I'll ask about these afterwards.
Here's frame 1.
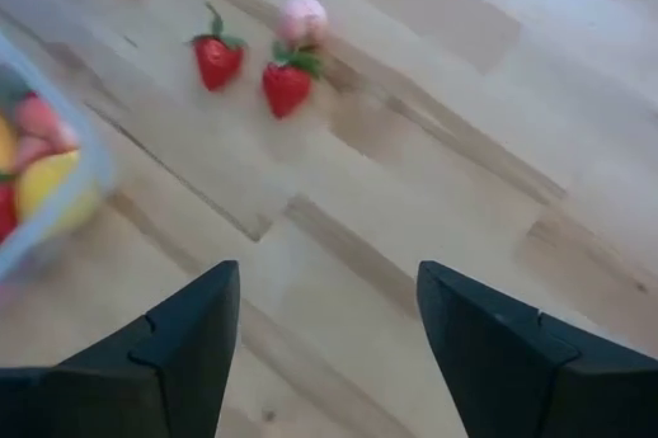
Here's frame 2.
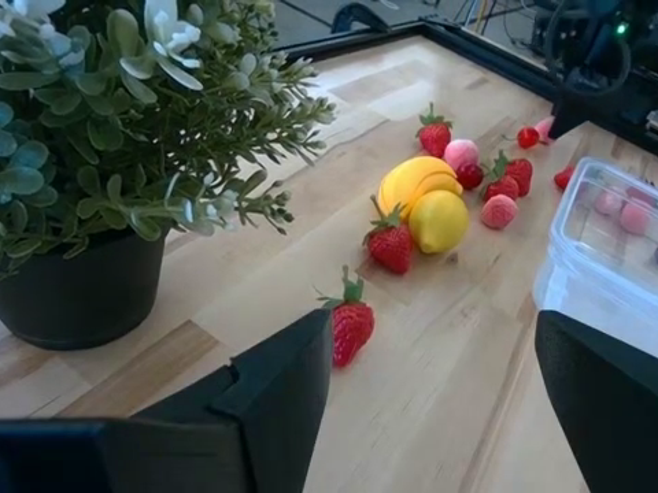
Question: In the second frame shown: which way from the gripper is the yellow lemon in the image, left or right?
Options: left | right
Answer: right

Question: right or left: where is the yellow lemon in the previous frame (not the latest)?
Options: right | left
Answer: left

